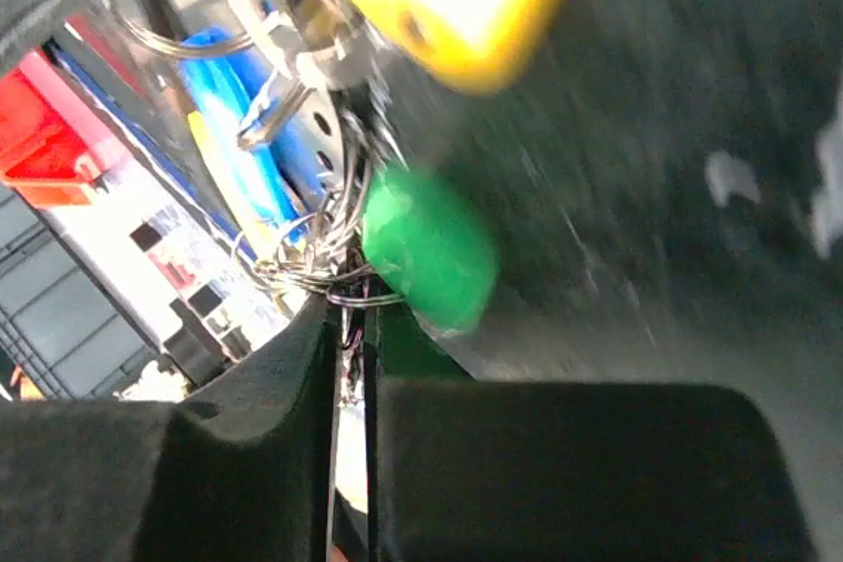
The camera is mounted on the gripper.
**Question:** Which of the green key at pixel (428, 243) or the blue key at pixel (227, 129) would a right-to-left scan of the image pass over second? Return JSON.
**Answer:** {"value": "the blue key"}

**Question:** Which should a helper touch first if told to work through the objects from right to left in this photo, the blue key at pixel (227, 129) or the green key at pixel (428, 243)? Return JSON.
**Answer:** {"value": "the green key"}

